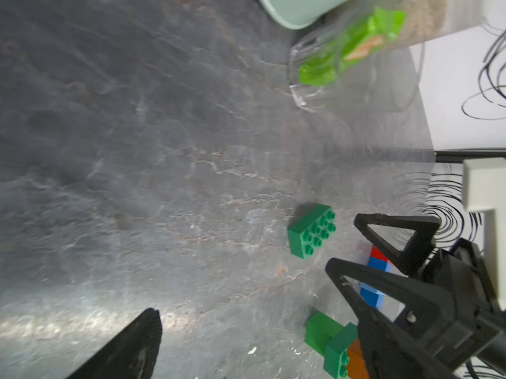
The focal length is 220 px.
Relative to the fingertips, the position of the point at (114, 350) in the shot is lower.
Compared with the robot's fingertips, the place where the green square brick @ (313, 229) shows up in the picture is higher.
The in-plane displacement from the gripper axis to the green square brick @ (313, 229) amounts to 6 centimetres to the right and 5 centimetres down.
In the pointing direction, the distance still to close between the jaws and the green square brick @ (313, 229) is 13 centimetres.
